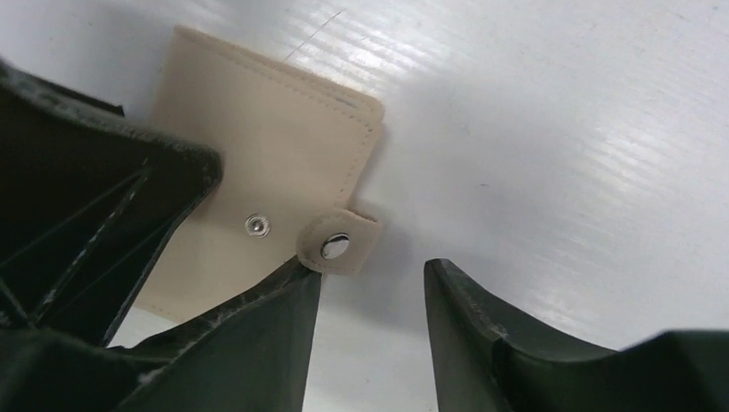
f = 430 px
Operator: Work out how far the point at (410,83) is from the camera's viewpoint. Answer in inches. Digits only.
Robot: 6.1
Operator: Quick one: depth of the point at (680,284)? Answer in inches. Digits only.
Robot: 6.5
Operator: Length of the straight line joining the point at (85,300) and the point at (680,284)? Answer in inches. Digits only.
Robot: 8.0
Operator: what is distance of the point at (85,300) to the camera
Answer in inches. Digits only.
Robot: 4.1
Operator: I'd like the distance from the camera to the point at (316,15). Answer in inches. Digits only.
Robot: 6.0
